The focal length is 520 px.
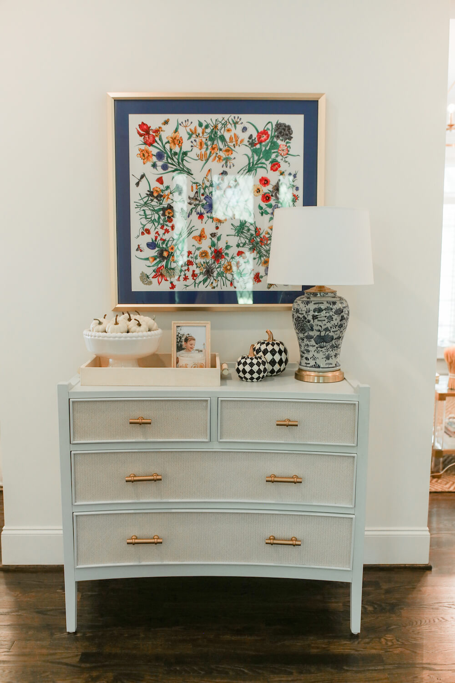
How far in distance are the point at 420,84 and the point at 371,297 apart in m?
0.86

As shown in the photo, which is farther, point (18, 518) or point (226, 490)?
point (18, 518)

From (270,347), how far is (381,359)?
1.95 feet

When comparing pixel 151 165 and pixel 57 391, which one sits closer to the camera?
pixel 57 391

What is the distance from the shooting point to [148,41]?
80.1 inches

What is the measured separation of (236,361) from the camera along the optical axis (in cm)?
221

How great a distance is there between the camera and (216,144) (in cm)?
207

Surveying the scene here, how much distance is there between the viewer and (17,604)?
198 cm

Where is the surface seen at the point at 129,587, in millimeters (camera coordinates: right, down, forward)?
(-399, 1000, 2104)

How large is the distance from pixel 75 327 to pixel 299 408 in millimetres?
1030

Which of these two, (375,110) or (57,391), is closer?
(57,391)

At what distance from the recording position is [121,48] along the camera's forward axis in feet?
6.69

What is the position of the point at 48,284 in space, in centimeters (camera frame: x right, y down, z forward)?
(-75, -24, 216)

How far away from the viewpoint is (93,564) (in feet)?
5.97

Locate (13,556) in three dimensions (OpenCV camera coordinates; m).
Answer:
(-0.93, 0.94, 2.25)

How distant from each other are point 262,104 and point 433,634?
2.07m

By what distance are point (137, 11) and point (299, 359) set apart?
151cm

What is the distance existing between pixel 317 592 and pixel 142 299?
4.55 ft

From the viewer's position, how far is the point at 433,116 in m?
2.08

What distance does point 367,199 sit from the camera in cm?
212

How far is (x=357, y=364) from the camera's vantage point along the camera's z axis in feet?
7.30
